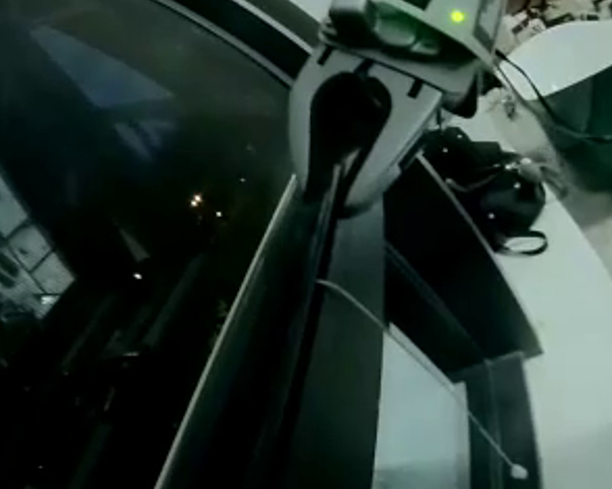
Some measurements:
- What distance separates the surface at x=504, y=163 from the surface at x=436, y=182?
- 586 millimeters
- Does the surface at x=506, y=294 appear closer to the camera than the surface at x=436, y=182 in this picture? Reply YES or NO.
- NO
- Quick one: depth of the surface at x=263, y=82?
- 443 millimeters
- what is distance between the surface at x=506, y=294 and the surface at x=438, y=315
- 150 millimeters
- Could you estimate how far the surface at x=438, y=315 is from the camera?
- 672 millimeters
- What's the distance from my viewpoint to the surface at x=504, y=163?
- 950 millimeters
